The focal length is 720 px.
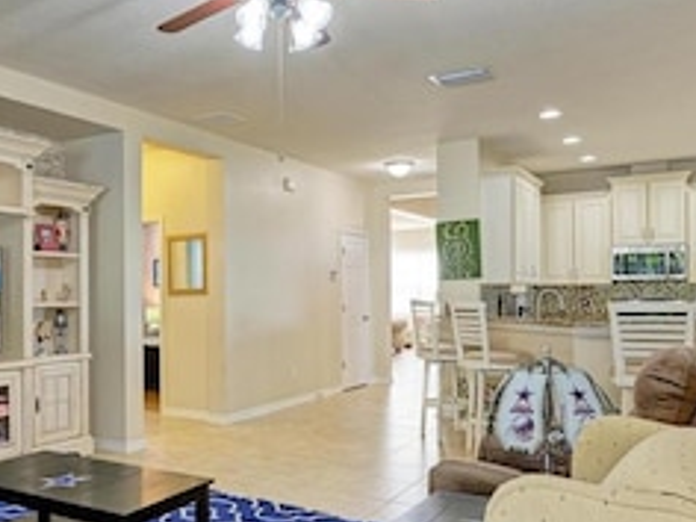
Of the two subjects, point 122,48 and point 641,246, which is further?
point 641,246

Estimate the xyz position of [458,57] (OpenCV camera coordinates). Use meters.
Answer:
(0.59, -1.19, 4.47)

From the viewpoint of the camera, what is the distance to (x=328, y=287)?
8.40 m

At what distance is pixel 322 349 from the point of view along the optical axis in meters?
8.24

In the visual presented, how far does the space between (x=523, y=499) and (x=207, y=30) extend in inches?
128

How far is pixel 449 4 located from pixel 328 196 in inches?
191

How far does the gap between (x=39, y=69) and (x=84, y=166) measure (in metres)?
1.19

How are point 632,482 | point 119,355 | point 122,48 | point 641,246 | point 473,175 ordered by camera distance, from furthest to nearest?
1. point 641,246
2. point 473,175
3. point 119,355
4. point 122,48
5. point 632,482

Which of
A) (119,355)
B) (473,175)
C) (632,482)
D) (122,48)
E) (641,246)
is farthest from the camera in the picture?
(641,246)

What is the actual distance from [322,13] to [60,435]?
3558 mm

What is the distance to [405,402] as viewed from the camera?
794 centimetres

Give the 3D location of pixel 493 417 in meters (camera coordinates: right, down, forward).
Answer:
(0.61, 0.71, 3.38)

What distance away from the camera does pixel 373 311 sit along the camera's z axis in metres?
9.52

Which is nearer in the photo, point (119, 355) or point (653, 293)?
point (119, 355)

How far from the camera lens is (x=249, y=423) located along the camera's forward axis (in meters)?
6.53

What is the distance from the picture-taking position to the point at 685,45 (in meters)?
4.51

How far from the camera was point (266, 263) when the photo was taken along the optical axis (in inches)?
284

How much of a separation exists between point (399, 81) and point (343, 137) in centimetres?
170

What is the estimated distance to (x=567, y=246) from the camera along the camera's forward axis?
332 inches

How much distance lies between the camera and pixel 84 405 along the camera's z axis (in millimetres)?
4976

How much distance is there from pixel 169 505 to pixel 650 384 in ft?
7.07

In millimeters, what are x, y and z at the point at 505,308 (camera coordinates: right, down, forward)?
(1262, 419, 6520)

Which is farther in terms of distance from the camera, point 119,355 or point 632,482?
point 119,355
